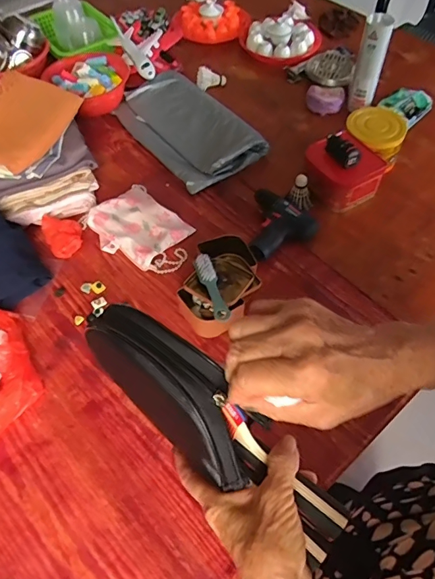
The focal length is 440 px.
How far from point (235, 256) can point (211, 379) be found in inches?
21.69

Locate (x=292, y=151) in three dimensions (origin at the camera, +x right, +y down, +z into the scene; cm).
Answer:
(18.6, -34.6, 109.1)

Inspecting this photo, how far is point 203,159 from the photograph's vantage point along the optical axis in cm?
109.4

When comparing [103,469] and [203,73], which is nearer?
[103,469]

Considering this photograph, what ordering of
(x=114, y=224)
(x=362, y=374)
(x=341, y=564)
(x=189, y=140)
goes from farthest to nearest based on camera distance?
(x=189, y=140) → (x=114, y=224) → (x=341, y=564) → (x=362, y=374)

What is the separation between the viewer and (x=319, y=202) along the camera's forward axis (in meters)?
0.980

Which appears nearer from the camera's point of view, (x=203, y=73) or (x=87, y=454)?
(x=87, y=454)

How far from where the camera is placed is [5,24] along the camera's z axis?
1210 mm

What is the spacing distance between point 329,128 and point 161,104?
0.452 meters

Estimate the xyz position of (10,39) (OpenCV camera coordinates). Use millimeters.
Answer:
(-563, -681, 1192)

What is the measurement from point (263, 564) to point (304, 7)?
1.609 metres

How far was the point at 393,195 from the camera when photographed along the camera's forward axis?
99.7 centimetres

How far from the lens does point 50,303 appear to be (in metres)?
0.878

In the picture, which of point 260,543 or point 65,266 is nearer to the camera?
point 260,543

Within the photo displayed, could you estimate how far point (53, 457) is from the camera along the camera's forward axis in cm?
71.5

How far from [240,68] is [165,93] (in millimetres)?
283

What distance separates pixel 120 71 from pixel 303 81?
511 millimetres

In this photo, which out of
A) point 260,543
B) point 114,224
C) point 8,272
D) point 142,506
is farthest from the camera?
point 114,224

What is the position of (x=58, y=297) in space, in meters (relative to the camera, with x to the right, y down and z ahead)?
(-0.322, 0.015, 0.886)

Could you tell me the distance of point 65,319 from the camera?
0.857m

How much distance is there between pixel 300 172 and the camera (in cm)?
97.3

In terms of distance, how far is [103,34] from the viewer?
132.5cm

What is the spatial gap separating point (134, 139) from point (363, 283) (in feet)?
2.265
